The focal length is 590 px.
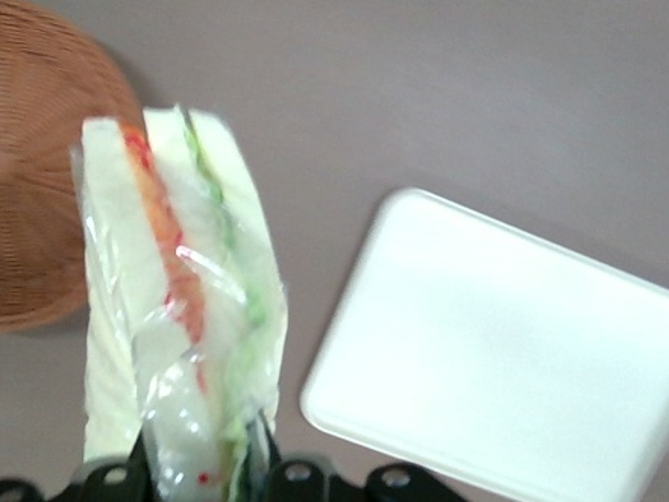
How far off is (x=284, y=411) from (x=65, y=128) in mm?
353

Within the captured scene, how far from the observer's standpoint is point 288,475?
116 mm

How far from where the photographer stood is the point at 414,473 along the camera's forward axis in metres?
0.117

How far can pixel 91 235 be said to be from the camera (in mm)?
147

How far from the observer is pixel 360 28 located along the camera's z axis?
1.808ft

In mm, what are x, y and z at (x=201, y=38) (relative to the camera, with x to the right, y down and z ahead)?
(-125, -199, 535)

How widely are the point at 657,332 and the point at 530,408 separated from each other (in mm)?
153

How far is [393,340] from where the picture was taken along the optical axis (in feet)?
1.996

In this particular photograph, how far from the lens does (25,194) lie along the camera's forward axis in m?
0.528

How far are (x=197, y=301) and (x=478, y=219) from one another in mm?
495

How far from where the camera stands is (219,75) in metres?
0.543

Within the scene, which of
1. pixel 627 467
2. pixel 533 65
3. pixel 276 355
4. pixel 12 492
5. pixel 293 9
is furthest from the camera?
pixel 627 467

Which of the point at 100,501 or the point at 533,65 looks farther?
the point at 533,65

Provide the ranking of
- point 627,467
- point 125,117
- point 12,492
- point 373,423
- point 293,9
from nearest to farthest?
point 12,492 → point 125,117 → point 293,9 → point 373,423 → point 627,467

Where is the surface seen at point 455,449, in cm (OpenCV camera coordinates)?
(12.6, 20.9, 63.9)

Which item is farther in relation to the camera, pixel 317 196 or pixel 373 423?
pixel 373 423

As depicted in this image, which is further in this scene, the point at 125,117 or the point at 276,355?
the point at 125,117

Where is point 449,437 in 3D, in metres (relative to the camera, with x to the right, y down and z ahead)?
(0.119, 0.195, 0.636)

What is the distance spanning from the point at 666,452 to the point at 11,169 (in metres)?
0.734

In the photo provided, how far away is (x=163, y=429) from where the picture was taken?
12.1cm

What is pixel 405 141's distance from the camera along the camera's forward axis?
22.67 inches

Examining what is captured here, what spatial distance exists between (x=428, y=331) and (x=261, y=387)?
0.488 m

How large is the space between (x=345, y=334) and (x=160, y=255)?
18.66 inches
